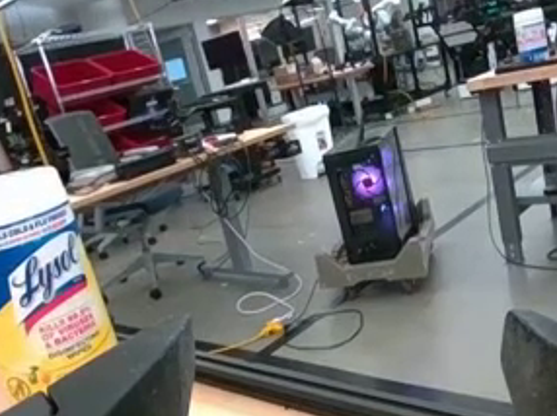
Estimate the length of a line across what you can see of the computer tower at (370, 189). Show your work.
Actual size ≈ 48.6 cm
Opposite edges: (360, 144), (387, 259)
Apparent size = √((387 - 360)² + (259 - 144)²) = 118 px
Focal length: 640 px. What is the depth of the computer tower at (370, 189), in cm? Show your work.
Depth = focal length · actual size / apparent size = 640 · 48.6 / 118 = 263.6 cm
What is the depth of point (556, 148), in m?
2.277
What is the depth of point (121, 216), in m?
3.536
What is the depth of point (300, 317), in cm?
263.7
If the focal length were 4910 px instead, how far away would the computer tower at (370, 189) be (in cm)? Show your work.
Depth = focal length · actual size / apparent size = 4910 · 48.6 / 118 = 2022.3 cm
